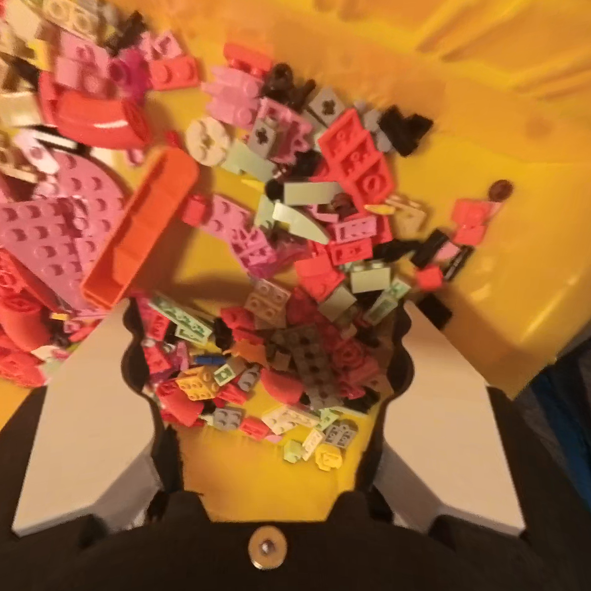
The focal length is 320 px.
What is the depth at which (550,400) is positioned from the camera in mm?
1037

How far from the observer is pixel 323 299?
14.9cm

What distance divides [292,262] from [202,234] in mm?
41

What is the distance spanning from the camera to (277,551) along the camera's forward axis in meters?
0.048

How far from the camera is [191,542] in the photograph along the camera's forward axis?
0.149ft

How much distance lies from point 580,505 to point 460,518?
2.3 centimetres

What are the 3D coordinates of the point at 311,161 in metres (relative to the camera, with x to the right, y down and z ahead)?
(0.004, -0.048, 0.124)

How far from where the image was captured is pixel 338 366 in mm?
161

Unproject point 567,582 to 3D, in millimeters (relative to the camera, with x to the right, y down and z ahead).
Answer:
(42, 45, 49)

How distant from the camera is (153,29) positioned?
11.5 centimetres

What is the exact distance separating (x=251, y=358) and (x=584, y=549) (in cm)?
12.6

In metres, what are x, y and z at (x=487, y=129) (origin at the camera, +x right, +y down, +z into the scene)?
(0.058, -0.050, 0.112)

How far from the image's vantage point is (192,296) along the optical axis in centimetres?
15.3

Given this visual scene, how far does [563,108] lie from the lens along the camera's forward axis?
0.274ft

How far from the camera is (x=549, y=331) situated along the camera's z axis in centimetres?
10.9

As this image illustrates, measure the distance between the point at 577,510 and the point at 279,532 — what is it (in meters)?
0.055
